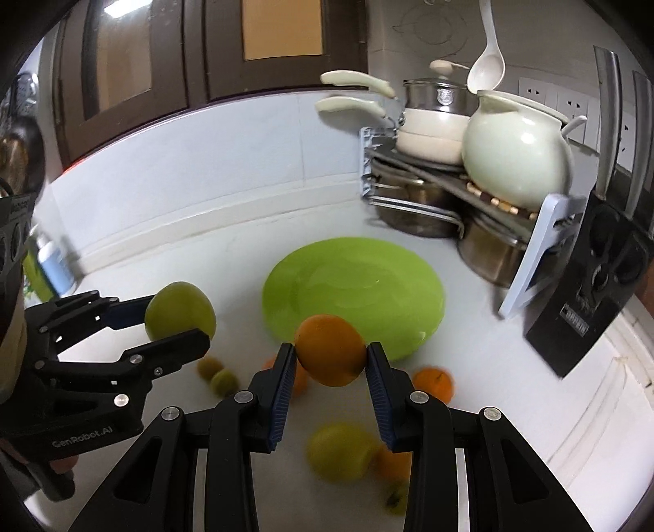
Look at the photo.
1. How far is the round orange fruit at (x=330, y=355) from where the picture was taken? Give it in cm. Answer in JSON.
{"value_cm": 10.5}
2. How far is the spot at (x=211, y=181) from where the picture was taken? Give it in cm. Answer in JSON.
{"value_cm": 43.0}
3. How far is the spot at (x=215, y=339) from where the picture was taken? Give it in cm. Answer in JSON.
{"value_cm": 26.8}
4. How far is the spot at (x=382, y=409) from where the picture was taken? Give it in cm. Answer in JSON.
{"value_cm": 7.9}
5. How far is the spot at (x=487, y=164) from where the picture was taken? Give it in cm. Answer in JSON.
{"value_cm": 21.8}
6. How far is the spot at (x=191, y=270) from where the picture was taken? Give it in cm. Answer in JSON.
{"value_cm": 37.4}
